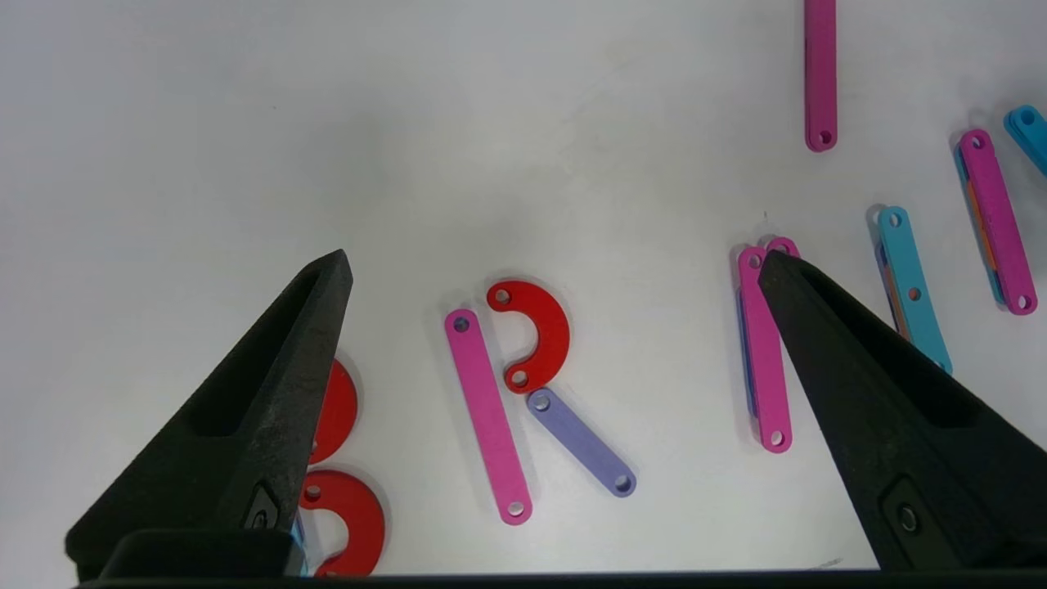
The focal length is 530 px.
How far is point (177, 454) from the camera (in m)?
0.072
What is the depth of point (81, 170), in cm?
30.7
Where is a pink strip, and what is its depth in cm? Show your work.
Location: (507, 479)
Edges: (456, 310), (520, 522)
Size in pixels = sqrt((520 - 456)**2 + (522 - 310)**2) = 221 px
True size ~ 13.1 cm
Distance from the camera = focal length * true size / size in pixels = 530 * 13.1 / 221 = 31.4 cm
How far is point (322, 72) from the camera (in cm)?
32.3
